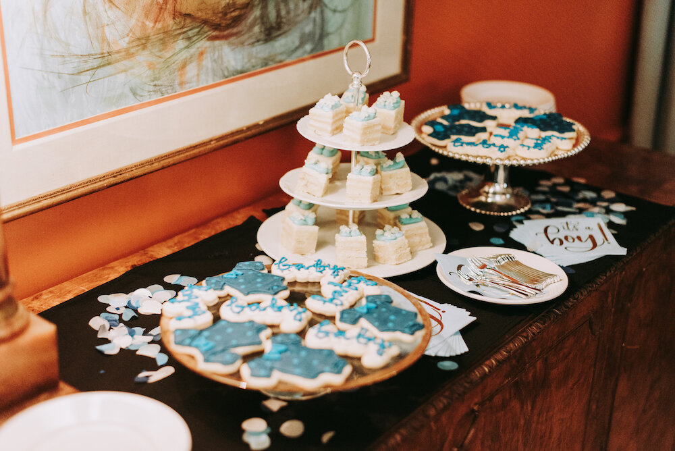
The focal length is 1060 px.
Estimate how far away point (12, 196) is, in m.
1.28
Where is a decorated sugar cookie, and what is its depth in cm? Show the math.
Pixel: (294, 366)
Edge pixels: (241, 366), (351, 366)
Size in pixels = 351 - 241 = 110 px
Real size ≈ 11.9 cm
Distance = focal length × real size / size in pixels = 1060 × 11.9 / 110 = 114.7 cm
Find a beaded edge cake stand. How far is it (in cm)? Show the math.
Pixel: (498, 171)
Edge pixels: (416, 138), (582, 150)
Size in pixels = √((582 - 416)² + (150 - 138)²) = 166 px
Real size ≈ 26.6 cm
Distance = focal length × real size / size in pixels = 1060 × 26.6 / 166 = 169.9 cm
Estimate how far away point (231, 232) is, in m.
1.54
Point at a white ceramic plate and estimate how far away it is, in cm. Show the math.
Pixel: (329, 249)
Edge pixels: (258, 235), (441, 252)
Size in pixels = √((441 - 258)² + (252 - 235)²) = 184 px
Real size ≈ 25.8 cm
Distance = focal length × real size / size in pixels = 1060 × 25.8 / 184 = 148.6 cm
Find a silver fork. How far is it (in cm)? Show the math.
Pixel: (491, 281)
Edge pixels: (456, 271), (533, 295)
Size in pixels = √((533 - 456)² + (295 - 271)²) = 81 px
Real size ≈ 10.8 cm
Distance = focal length × real size / size in pixels = 1060 × 10.8 / 81 = 141.3 cm
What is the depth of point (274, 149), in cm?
164.4
